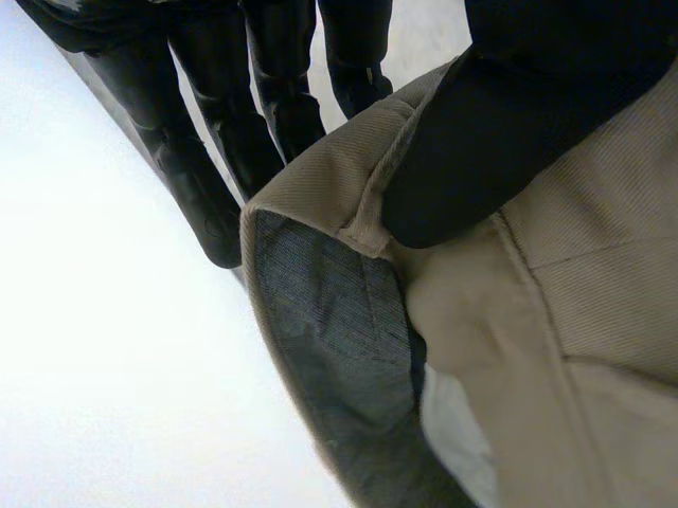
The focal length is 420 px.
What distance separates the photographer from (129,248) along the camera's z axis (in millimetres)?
638

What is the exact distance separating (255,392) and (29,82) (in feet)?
2.104

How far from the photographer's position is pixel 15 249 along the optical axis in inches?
22.47

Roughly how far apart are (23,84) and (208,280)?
45.2 centimetres

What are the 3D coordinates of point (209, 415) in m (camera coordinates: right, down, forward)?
(-0.184, 0.223, 0.583)

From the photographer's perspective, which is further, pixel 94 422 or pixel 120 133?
pixel 120 133

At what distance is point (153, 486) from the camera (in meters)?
0.521

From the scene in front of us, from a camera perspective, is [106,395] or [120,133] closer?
[106,395]

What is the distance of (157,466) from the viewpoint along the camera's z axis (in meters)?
0.533

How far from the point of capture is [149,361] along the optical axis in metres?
0.582

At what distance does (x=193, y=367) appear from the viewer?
1.976 ft

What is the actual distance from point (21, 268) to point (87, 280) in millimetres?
81

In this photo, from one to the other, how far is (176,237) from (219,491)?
389 mm

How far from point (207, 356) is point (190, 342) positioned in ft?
0.107

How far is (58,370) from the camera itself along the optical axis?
533 millimetres

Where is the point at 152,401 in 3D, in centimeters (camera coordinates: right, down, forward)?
(-25.6, 19.6, 56.2)

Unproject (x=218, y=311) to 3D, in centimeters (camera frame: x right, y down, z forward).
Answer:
(-19.1, 8.6, 65.6)

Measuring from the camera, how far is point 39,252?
1.912ft

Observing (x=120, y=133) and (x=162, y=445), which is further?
(x=120, y=133)

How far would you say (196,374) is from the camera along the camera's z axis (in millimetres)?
601

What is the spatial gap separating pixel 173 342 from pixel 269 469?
22.9 centimetres
